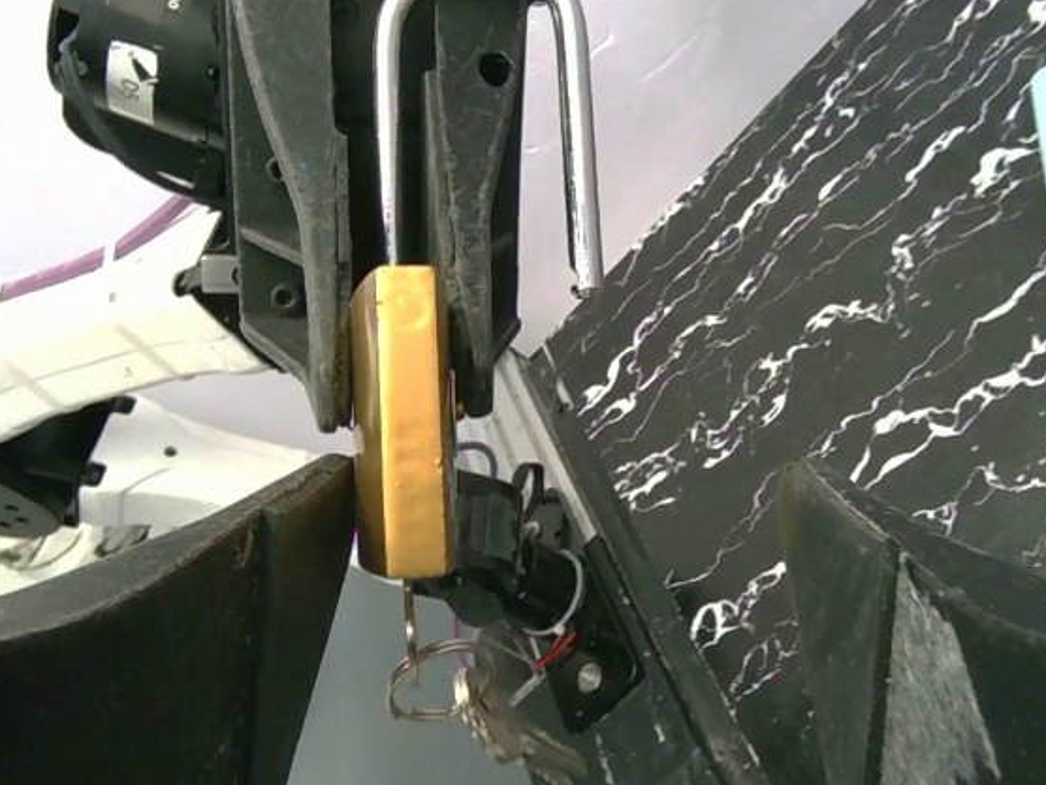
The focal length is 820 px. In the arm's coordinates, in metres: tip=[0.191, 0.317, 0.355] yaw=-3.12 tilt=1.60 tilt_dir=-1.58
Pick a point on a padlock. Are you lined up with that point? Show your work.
Padlock: at (403, 394)
Spot straight below the gripper: (564, 471)
Gap right in the image ≈ 0.006 m (measured parallel to the ground, though from here the point appears left of the landing spot)
Gap up in the image ≈ -0.010 m (measured parallel to the ground, though from here the point appears above the landing spot)
Image right, in the arm's axes = (cos(yaw), sin(yaw)) = (cos(-3.12), sin(-3.12)) = (-1.000, -0.022)
Image up, in the arm's axes = (-sin(yaw), cos(yaw)) = (0.022, -1.000)
Move = gap right × image right + gap up × image up = 0.006 × (-1.000, -0.022) + (-0.010) × (0.022, -1.000) = (-0.006, 0.010) m
New position = tip + move = (0.191, 0.317) + (-0.006, 0.010) = (0.185, 0.327) m
Length of the move = √((-0.006)² + 0.010²) = 0.012 m
Lined up (within 0.02 m)? 0.012 < 0.02, so yes
